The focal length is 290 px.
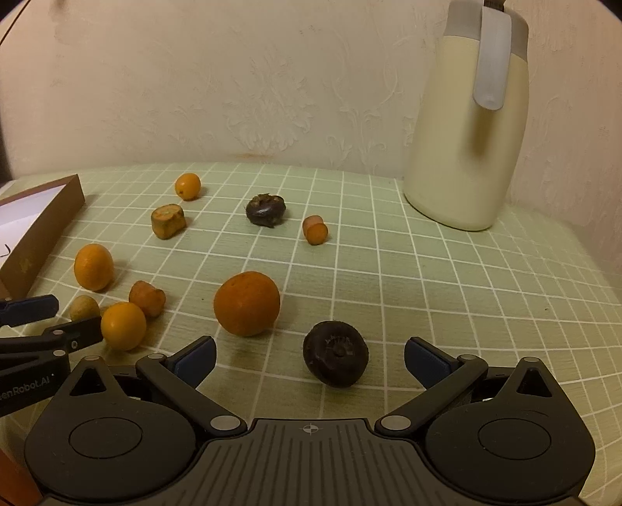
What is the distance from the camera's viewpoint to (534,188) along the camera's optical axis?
38.1 centimetres

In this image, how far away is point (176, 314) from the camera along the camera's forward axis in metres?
0.197

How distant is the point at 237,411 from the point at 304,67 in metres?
0.401

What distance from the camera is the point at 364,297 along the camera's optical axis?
22.2 centimetres

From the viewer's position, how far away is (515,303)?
0.732 ft

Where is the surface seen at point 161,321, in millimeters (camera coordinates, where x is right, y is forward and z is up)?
(-110, 191, -38)

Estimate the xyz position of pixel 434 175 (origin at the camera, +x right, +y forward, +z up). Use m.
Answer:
(0.135, 0.287, 0.102)

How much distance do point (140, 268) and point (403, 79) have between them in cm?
39.1

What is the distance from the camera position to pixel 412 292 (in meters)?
0.229

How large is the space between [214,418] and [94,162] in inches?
24.26

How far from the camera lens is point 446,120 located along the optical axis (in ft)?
0.808

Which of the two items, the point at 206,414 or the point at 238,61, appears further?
the point at 238,61

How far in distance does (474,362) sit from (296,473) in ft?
0.227

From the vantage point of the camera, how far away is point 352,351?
0.159m

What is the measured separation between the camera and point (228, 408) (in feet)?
0.487

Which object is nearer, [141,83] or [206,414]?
[206,414]

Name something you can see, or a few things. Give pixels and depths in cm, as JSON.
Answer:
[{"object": "big orange", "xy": [247, 304], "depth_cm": 16.8}, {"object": "dark round fruit", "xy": [335, 358], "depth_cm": 15.4}, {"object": "cream jug", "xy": [465, 129], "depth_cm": 23.4}, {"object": "cut stub", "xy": [167, 220], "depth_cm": 25.1}, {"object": "small orange stub", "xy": [315, 230], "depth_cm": 25.9}]

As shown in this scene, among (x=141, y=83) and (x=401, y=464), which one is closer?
(x=401, y=464)
